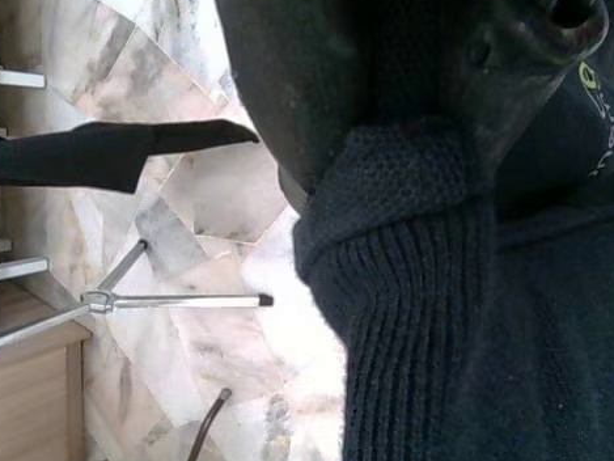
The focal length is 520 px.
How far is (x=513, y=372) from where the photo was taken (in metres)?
0.080

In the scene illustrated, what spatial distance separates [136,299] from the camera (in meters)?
1.073

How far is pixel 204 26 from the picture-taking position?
3.833ft

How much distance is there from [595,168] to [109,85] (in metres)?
1.407

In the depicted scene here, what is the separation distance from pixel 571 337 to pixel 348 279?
2.50 inches

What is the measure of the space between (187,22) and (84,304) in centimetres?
64.8

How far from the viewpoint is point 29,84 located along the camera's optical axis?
1.526 m

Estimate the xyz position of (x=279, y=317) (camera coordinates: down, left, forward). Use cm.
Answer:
(19.3, 6.1, 115.0)

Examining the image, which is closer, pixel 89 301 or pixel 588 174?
pixel 588 174

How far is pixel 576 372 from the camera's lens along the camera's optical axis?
99mm

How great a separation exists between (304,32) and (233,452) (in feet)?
4.577

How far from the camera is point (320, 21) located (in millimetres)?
62

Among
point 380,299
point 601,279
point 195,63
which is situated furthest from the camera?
point 195,63

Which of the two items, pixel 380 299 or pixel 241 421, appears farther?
pixel 241 421

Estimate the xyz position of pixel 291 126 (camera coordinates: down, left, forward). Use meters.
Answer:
(-0.013, 0.002, 0.067)

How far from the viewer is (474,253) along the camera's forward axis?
2.43 inches

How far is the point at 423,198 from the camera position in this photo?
6.0cm

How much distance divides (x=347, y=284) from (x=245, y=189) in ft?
3.617

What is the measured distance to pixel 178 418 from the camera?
140.4 cm

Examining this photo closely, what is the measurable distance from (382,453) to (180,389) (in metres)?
1.420

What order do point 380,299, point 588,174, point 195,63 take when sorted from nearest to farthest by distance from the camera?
point 380,299 < point 588,174 < point 195,63

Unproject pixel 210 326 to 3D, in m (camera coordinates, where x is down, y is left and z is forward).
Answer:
(0.236, 0.237, 1.274)

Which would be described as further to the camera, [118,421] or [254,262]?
[118,421]
